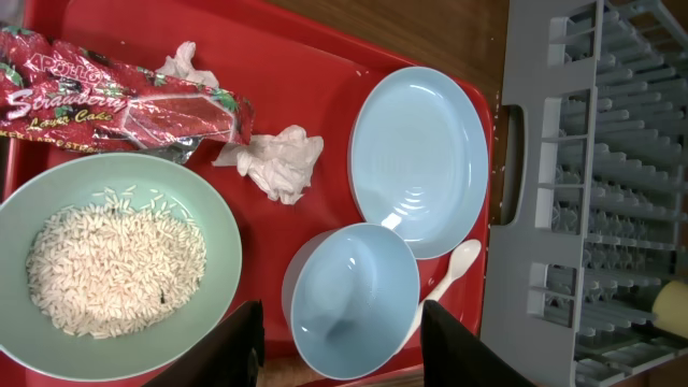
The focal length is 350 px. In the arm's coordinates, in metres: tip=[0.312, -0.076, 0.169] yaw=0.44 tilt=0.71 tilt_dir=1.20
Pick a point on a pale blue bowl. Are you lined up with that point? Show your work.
Pale blue bowl: at (352, 280)
Spot straight below the gripper: (218, 247)
Error right in the picture ≈ 0.122 m
Error up in the picture ≈ -0.042 m
Picture right, in the arm's axes = (cos(yaw), sin(yaw)) = (cos(0.44), sin(0.44)) = (0.905, 0.426)
Picture up, in the arm's axes = (-sin(yaw), cos(yaw)) = (-0.426, 0.905)
Move = error right × picture right + error up × picture up = 0.122 × (0.905, 0.426) + (-0.042) × (-0.426, 0.905) = (0.128, 0.014) m
Target = tip + move = (0.312, -0.076) + (0.128, 0.014) = (0.440, -0.062) m
Distance to move = √(0.128² + 0.014²) = 0.129 m
Lined up (within 0.02 m)? 0.129 ≥ 0.02, so no
